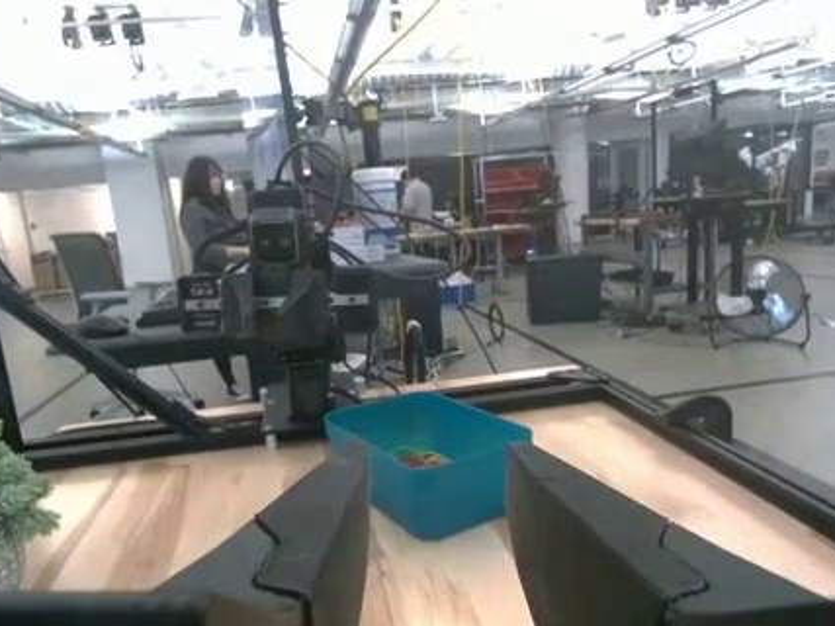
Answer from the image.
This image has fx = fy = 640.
Determine the axial distance between the fingertips and the teal bin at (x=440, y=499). [mm]
342 mm in the pointing direction.
